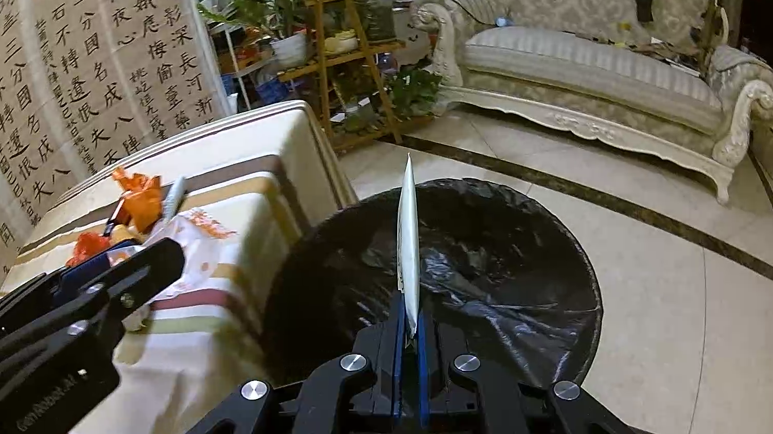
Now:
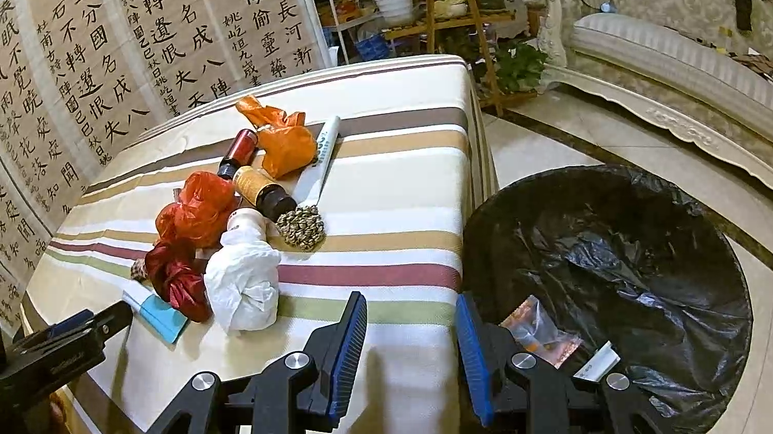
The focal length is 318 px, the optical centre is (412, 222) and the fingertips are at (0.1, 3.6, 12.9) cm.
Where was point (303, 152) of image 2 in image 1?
[151, 211]
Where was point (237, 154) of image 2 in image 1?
[119, 214]
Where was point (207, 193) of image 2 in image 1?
[90, 249]
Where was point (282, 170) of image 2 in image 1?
[142, 226]
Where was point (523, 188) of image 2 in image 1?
[348, 215]
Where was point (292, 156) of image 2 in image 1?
[145, 214]
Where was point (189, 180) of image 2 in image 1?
[78, 239]
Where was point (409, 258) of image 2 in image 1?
[200, 286]
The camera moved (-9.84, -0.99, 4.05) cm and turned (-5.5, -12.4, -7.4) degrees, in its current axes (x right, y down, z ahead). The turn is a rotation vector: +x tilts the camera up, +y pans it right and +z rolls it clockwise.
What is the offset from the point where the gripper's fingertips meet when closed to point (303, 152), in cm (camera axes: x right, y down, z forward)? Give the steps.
In image 1: (151, 211)
Lens distortion: too large to triangulate
Depth ≈ 20.9 cm
Right of the camera ≈ -7.6 cm
Down from the camera ≈ -4.9 cm
Offset = (right, down, depth) − fingertips = (-7.6, -4.9, 20.9) − (0.1, 3.6, 12.9) = (-7.7, -8.5, 8.0) cm
If I closed now, would that point be between the fingertips? no
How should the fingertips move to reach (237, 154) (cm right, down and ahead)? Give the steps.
In image 1: (119, 214)
Lens distortion: too large to triangulate
Depth ≈ 24.8 cm
Right of the camera ≈ -15.5 cm
Down from the camera ≈ -6.1 cm
Offset = (right, down, depth) − fingertips = (-15.5, -6.1, 24.8) − (0.1, 3.6, 12.9) = (-15.6, -9.7, 11.9) cm
If I closed now, would that point be between the fingertips? no
